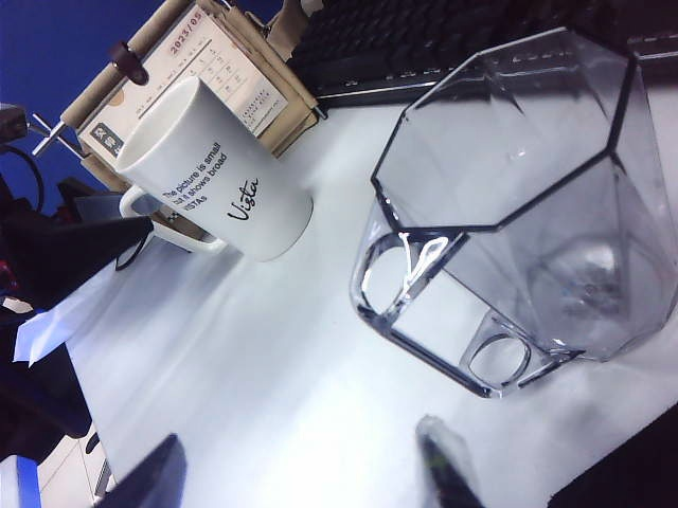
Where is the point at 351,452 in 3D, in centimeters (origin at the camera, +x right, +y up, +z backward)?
(0.3, -9.7, -23.5)

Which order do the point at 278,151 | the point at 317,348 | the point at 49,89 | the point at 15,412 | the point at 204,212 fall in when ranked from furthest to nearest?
the point at 15,412 > the point at 49,89 > the point at 278,151 > the point at 204,212 > the point at 317,348

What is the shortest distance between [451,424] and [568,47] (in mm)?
153

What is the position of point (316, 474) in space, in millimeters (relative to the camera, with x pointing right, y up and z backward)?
(-14, -110, -240)

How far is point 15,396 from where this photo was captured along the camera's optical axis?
106.7cm

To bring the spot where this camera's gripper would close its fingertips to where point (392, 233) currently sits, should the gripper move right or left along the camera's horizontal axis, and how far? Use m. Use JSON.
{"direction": "right", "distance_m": 0.023}

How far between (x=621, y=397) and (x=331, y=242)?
20.6 centimetres

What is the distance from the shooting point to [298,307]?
0.323 metres

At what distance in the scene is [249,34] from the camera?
42.9cm

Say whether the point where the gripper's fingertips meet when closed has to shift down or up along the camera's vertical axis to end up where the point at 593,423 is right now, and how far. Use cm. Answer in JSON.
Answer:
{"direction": "down", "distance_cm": 2.6}

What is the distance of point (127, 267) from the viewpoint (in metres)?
0.561

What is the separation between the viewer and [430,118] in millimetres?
176

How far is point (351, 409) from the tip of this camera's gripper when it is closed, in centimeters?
16.0

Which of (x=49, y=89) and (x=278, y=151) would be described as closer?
(x=278, y=151)

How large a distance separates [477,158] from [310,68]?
11.88 inches

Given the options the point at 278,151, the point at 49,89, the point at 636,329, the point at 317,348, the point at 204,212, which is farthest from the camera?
the point at 49,89

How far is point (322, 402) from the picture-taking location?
263mm

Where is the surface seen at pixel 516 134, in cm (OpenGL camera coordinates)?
(6.6, 4.5, -18.6)

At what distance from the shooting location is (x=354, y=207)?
1.135ft

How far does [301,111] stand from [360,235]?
0.606 feet

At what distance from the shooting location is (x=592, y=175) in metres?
0.114

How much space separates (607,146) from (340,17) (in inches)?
16.03

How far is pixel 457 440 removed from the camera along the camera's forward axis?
20.5 cm

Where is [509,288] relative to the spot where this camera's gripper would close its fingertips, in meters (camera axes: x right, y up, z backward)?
(0.059, 0.026, -0.052)

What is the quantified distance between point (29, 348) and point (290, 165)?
0.373 meters

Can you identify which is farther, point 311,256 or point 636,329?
point 311,256
